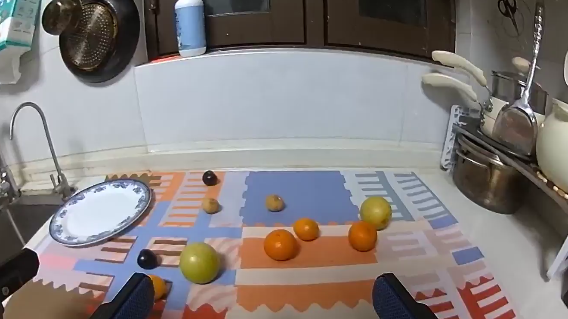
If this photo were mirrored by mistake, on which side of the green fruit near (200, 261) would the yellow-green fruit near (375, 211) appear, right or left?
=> left
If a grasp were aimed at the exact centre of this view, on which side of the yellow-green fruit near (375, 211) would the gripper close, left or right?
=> left
